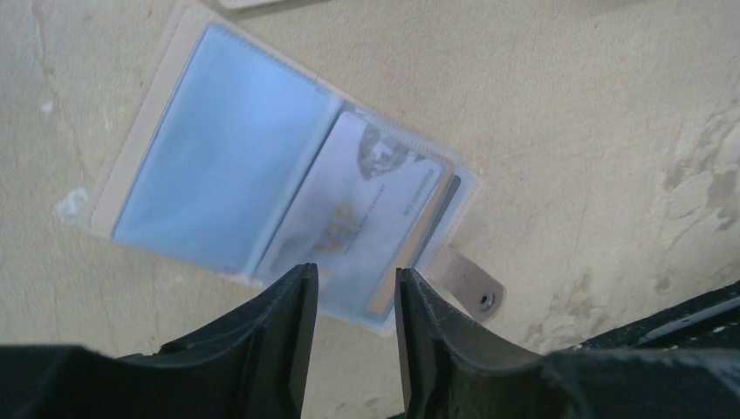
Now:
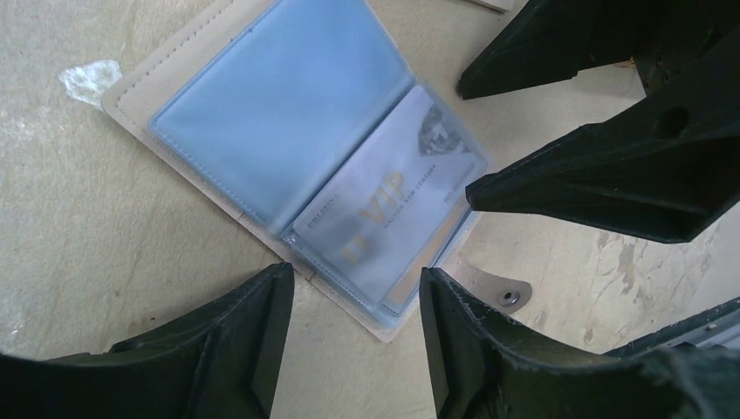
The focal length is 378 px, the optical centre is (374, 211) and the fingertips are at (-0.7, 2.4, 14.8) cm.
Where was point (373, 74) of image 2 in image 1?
[290, 121]
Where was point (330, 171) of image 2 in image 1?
[277, 220]
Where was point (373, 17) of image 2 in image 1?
[274, 63]
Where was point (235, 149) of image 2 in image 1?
[185, 231]
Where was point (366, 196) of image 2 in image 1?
[317, 233]
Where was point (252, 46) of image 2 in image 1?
[169, 139]
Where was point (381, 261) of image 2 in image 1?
[349, 281]
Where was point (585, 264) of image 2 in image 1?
[645, 213]
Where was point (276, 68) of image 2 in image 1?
[193, 153]
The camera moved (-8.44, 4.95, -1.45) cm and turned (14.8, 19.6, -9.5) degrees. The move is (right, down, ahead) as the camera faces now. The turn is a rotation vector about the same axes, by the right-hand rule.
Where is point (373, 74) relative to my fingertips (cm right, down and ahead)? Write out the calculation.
In image 1: (290, 121)
Lens distortion: small
With the camera's turn undone = (290, 121) rotated by (-14.8, -19.6, 9.5) degrees = (153, 190)
Parallax in x = 153 - 373 = -220 px
Pixels from centre = 153 - 374 = -221 px
Depth = (focal length * move right - pixels from centre * move ahead) / parallax = (378 * (-8.44) - (-221) * (-1.45)) / (-220) = (-3190.32 - 320.45) / (-220) = -3510.77 / (-220) = 16.0 cm
Right of the camera = (x - centre x) * depth / focal length = (373 - 374) * 16.0 / 378 = 0.0 cm
Down from the camera = (y - centre y) * depth / focal length = (74 - 211) * 16.0 / 378 = -5.8 cm
Offset = (right, down, depth) - fingertips = (0.0, -5.8, 16.0) - (-0.7, 2.4, 14.8) = (0.7, -8.2, 1.2) cm
Between the fingers? no
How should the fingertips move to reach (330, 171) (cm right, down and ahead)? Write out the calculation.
In image 1: (277, 220)
Lens distortion: small
With the camera's turn undone = (277, 220) rotated by (-14.8, -19.6, 9.5) degrees = (102, 299)
Parallax in x = 102 - 330 = -228 px
Pixels from centre = 102 - 374 = -272 px
Depth = (focal length * move right - pixels from centre * move ahead) / parallax = (378 * (-8.44) - (-272) * (-1.45)) / (-228) = (-3190.32 - 394.4) / (-228) = -3584.72 / (-228) = 15.7 cm
Right of the camera = (x - centre x) * depth / focal length = (330 - 374) * 15.7 / 378 = -1.8 cm
Down from the camera = (y - centre y) * depth / focal length = (171 - 211) * 15.7 / 378 = -1.7 cm
Offset = (right, down, depth) - fingertips = (-1.8, -1.7, 15.7) - (-0.7, 2.4, 14.8) = (-1.1, -4.1, 0.9) cm
Between the fingers? no
